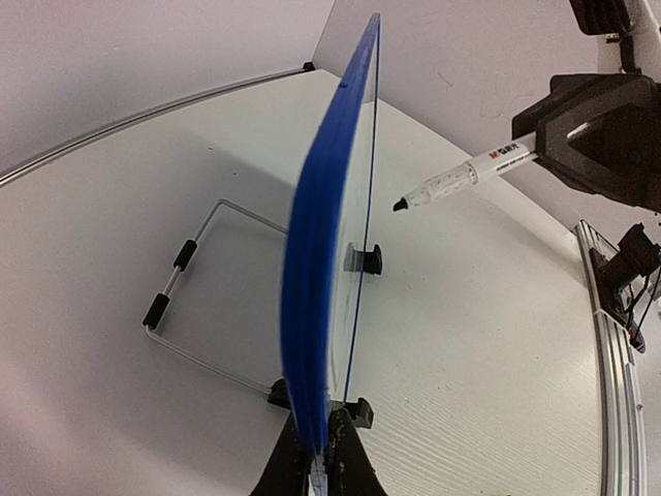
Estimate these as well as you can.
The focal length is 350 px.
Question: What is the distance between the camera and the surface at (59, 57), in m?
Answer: 0.274 metres.

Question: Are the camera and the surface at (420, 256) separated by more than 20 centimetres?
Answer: Yes.

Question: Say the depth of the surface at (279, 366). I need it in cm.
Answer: Estimated at 24.9 centimetres.

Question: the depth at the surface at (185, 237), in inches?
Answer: Maybe 11.8 inches.

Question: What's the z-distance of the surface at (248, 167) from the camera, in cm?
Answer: It's roughly 39.9 centimetres from the lens.

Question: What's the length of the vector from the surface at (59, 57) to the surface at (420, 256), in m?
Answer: Best guess: 0.474 metres.

